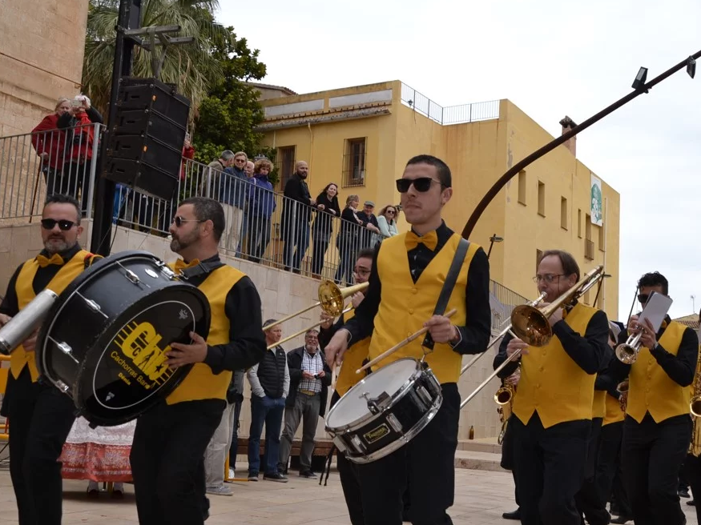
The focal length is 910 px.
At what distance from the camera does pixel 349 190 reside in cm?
3232

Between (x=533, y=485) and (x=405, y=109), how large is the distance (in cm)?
2653

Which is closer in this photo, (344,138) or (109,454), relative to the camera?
(109,454)

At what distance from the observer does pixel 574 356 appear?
5622 mm

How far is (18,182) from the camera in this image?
43.9 ft

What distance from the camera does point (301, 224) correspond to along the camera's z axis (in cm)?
1659

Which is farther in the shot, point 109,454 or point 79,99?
point 79,99

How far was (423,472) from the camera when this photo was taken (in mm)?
4214

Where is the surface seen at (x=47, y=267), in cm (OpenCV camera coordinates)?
(-180, 3, 545)

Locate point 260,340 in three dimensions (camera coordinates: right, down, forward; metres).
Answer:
(-0.47, 0.41, 4.75)

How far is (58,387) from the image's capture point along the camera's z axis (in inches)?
173

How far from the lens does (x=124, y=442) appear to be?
8.80 metres

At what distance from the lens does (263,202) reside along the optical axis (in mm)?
15475

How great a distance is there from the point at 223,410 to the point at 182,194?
950 cm

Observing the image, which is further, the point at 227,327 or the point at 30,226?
the point at 30,226

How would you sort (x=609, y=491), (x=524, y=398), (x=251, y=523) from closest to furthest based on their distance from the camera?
(x=524, y=398) < (x=251, y=523) < (x=609, y=491)

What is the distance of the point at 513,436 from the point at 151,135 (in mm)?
5175

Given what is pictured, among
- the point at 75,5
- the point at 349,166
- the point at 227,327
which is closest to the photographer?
the point at 227,327

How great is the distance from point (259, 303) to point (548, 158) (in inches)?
1304

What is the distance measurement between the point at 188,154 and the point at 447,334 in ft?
35.2

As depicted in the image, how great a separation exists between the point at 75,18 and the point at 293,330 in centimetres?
882

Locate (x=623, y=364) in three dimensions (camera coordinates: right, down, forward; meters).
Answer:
(2.28, 0.85, 7.57)

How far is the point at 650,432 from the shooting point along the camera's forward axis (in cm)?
695
